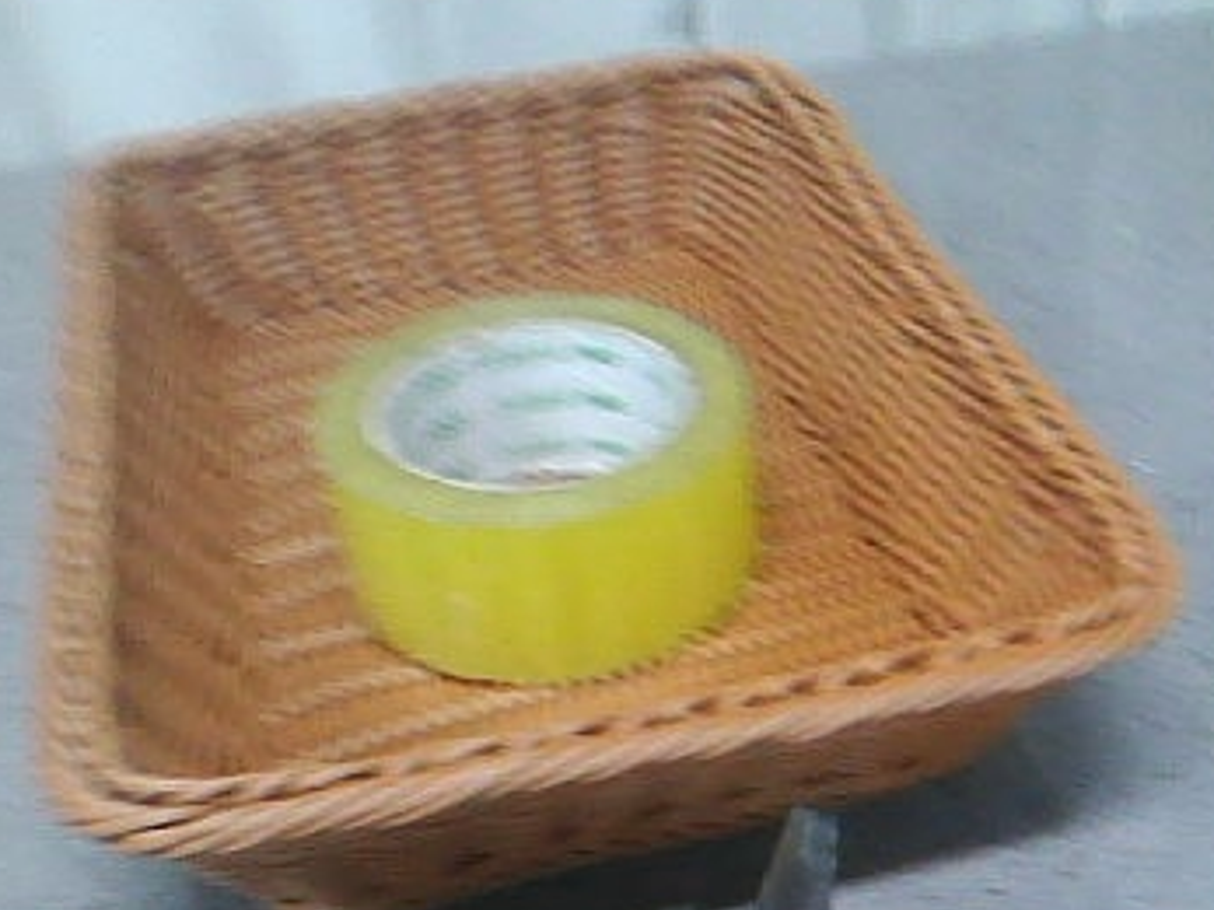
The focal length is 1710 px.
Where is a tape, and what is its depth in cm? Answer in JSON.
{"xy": [540, 453], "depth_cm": 49.5}
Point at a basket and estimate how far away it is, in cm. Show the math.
Pixel: (960, 554)
Edges: (45, 593), (1005, 336)
Span in pixels = √((1005 - 45)² + (593 - 336)²) = 994 px
True span ≈ 24.2 cm
Distance = focal length · true span / span in pixels = 1710 · 24.2 / 994 = 41.6 cm
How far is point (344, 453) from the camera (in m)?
0.421
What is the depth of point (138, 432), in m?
0.461
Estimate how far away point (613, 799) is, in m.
0.357
